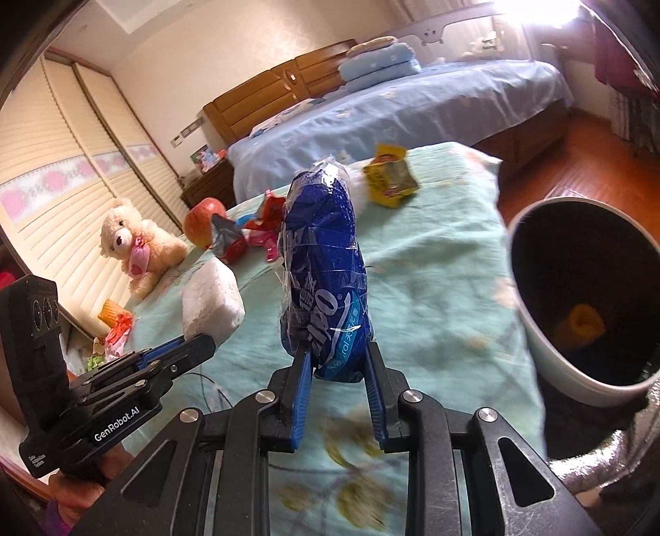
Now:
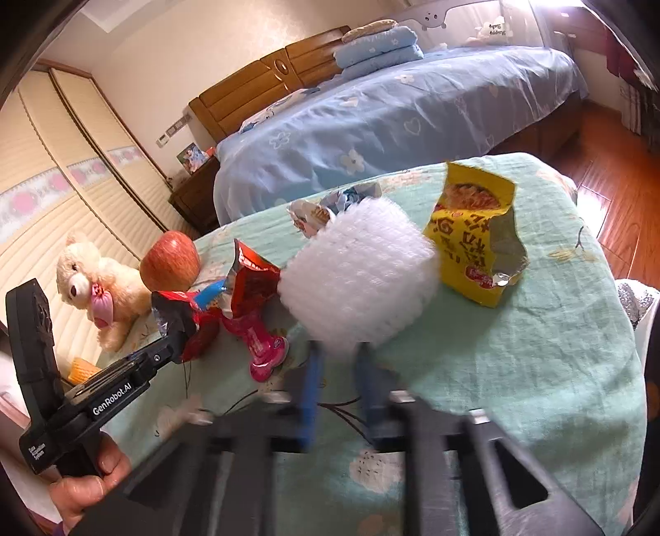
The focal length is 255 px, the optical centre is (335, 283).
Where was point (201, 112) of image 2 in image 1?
[215, 116]
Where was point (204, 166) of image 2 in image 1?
[215, 167]
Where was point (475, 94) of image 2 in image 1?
[447, 105]
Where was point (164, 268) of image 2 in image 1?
[204, 220]
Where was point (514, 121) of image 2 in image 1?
[486, 127]
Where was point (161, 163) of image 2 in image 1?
[174, 163]
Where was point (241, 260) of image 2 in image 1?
[269, 196]
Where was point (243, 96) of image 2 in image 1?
[254, 103]
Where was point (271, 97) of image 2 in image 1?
[280, 105]
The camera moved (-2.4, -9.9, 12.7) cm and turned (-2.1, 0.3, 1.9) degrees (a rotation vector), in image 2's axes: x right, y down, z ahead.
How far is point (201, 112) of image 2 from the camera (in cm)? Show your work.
Same point in image 1: (215, 116)
Lens distortion: too large to triangulate
Estimated depth: about 163.2 cm
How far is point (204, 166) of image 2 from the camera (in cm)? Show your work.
Same point in image 1: (215, 167)
Lens distortion: too large to triangulate
Estimated depth: about 170.0 cm
